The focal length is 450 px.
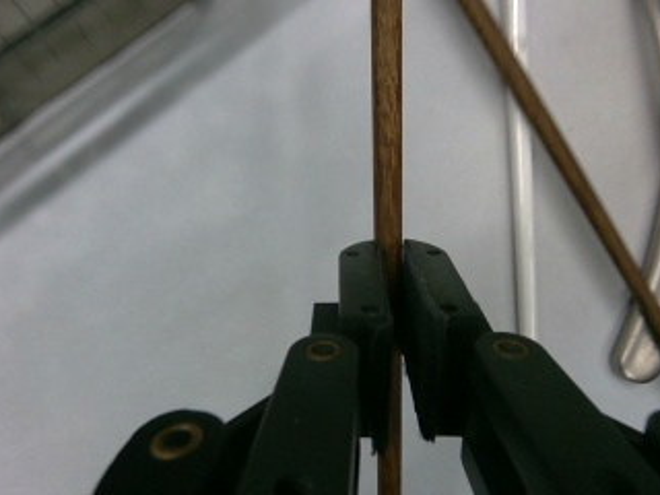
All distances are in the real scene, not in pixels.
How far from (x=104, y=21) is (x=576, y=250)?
17.2 centimetres

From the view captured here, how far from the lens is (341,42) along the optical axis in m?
0.16

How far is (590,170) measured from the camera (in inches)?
6.25

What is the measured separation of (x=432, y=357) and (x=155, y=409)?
0.385 ft

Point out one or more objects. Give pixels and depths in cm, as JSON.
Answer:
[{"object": "stick", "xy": [386, 124], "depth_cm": 9.3}]

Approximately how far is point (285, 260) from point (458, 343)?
3.68 inches

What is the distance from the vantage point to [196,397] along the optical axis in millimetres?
155

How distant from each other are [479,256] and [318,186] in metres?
0.06

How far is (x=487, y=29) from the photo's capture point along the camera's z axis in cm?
15.7

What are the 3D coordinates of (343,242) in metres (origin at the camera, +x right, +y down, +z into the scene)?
(0.005, -0.002, 0.157)

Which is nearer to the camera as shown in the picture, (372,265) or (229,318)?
(372,265)

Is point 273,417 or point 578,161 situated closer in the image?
point 273,417

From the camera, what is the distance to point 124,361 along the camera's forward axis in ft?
0.51

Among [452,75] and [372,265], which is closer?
[372,265]

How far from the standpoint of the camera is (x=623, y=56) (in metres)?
0.16

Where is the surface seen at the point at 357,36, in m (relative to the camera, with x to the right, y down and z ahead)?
(0.010, -0.075, 0.158)

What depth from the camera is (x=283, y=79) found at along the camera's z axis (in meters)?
0.16

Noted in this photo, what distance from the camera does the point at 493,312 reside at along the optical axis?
15.8 centimetres
